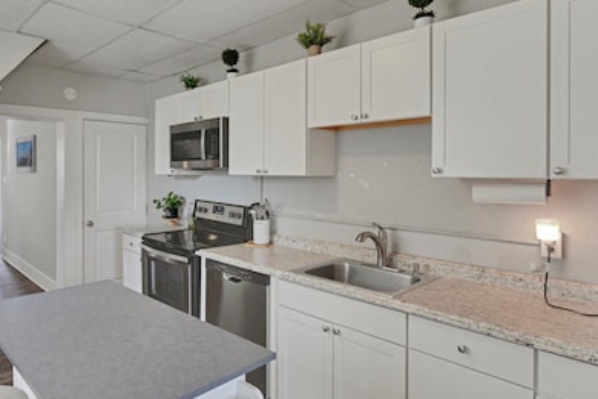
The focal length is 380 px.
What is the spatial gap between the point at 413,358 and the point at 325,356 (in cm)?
49

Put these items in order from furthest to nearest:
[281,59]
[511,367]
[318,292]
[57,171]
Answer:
[57,171] → [281,59] → [318,292] → [511,367]

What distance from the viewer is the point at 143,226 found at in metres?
4.36

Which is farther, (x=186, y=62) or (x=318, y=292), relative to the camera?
(x=186, y=62)

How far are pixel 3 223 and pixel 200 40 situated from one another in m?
5.60

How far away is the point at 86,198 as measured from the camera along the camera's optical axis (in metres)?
3.86

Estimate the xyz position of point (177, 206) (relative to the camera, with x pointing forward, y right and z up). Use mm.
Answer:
(4043, -1359, -69)

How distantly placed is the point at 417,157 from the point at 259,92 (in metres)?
1.19

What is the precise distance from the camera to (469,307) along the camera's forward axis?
73.8 inches

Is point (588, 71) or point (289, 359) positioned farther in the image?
point (289, 359)

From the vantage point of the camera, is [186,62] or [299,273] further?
[186,62]

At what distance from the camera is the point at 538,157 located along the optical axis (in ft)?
6.09

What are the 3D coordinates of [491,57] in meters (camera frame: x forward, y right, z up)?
(1.91, 0.85, 0.66)

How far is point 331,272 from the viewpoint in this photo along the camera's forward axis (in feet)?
8.65

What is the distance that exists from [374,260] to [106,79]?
340cm

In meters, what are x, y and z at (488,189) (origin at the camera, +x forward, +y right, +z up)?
(2.07, 0.88, 0.06)

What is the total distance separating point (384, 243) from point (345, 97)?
36.2 inches

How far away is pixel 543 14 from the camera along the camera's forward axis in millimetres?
1782

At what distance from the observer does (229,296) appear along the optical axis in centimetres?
262

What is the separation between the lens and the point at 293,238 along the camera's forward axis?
308 centimetres

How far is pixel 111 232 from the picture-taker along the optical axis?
13.5 ft

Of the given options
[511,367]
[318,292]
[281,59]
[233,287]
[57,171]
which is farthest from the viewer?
[57,171]

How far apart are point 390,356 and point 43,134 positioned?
4744 millimetres
